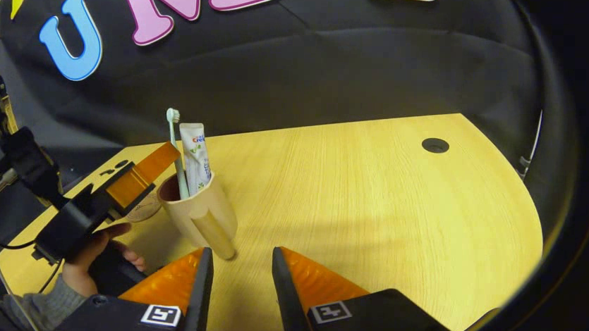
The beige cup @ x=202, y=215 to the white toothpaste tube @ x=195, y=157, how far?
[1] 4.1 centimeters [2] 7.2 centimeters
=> [2]
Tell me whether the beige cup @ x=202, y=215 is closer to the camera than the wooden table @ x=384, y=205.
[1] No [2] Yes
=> [2]
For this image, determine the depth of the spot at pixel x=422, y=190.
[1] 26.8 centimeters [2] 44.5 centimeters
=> [1]
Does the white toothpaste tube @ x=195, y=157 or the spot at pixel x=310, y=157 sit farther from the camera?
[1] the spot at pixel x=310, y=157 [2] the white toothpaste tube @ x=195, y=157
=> [1]
